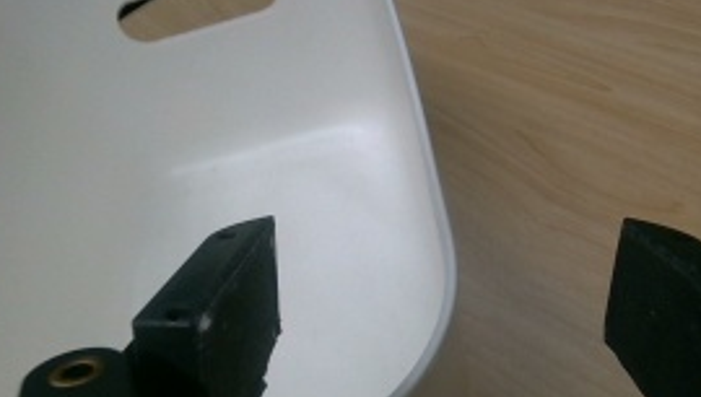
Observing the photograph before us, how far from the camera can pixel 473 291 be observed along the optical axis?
267 mm

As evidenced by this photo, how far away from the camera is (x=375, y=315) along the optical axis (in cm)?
27.2

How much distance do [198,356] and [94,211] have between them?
0.289m

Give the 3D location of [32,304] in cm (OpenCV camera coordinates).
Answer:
(-15.3, 5.2, 28.1)

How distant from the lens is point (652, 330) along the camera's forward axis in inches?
3.28

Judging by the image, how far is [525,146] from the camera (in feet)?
1.042

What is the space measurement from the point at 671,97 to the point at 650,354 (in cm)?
28.1

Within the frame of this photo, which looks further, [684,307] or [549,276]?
[549,276]

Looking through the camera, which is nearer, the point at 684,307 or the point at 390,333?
the point at 684,307

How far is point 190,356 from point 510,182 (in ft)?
0.852

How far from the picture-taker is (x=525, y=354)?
240 mm

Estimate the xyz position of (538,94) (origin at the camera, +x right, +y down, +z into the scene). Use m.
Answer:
(0.116, -0.063, 0.343)

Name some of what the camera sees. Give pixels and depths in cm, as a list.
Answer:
- slot handle (196, 3): 53.2 cm

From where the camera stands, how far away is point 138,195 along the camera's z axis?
35.5 centimetres

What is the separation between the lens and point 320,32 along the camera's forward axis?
328 millimetres

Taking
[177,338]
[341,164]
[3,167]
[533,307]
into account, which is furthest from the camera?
[341,164]

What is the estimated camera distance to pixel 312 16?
0.323 meters

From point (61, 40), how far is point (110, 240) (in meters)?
0.111
